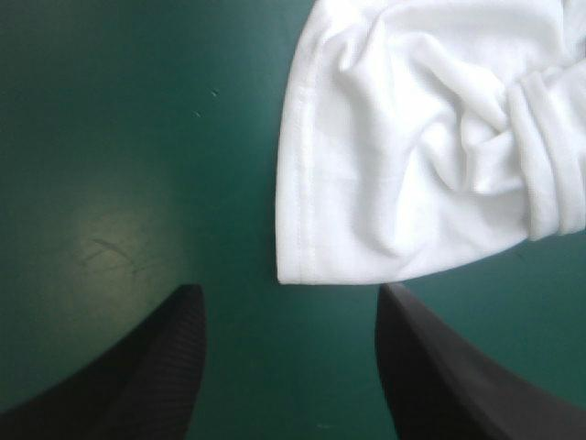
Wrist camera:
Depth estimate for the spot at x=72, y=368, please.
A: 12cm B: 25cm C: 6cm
B
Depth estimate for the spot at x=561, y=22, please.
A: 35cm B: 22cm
B
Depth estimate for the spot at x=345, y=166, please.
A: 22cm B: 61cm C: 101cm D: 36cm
A
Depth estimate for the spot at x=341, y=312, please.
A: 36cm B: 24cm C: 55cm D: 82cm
B
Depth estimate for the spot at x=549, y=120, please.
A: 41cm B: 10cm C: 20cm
C
